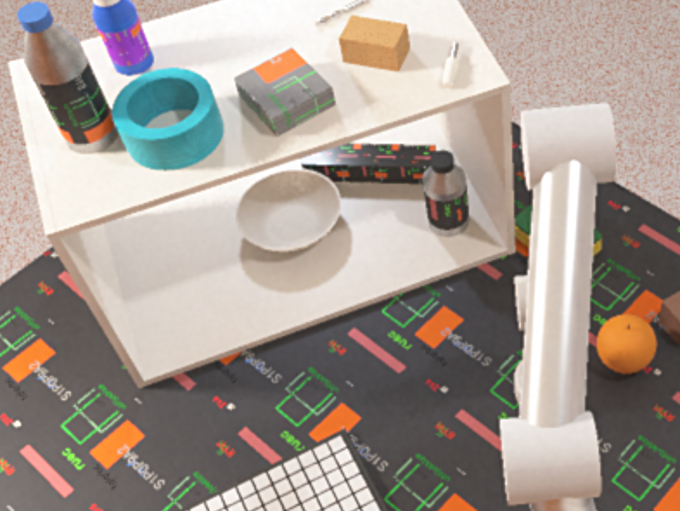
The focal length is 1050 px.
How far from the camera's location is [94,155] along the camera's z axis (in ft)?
3.854

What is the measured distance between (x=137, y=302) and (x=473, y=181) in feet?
1.561

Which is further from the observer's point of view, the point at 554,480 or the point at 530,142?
the point at 530,142

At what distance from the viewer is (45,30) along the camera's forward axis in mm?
1068

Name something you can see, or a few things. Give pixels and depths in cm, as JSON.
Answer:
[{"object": "box", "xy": [284, 90], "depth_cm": 115.4}, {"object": "bottle", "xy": [120, 28], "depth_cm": 119.4}]

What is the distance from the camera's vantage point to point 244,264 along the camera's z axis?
1435 millimetres

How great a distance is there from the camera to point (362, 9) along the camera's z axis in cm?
126.3

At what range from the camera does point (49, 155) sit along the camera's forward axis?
3.886 ft

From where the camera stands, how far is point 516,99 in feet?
9.084

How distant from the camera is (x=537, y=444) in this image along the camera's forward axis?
683 millimetres

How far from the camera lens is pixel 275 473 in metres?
1.228

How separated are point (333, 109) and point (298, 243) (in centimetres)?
31.1

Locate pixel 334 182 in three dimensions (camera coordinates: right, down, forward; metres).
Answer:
(-0.007, -0.103, 1.501)

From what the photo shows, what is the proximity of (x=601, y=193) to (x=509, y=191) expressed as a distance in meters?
0.206

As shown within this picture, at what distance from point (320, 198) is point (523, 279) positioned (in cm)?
44.5

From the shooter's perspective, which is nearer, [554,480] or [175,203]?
[554,480]

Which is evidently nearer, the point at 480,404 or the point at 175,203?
the point at 480,404

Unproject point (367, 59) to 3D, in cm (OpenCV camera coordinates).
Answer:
(3.2, -22.0, 119.1)
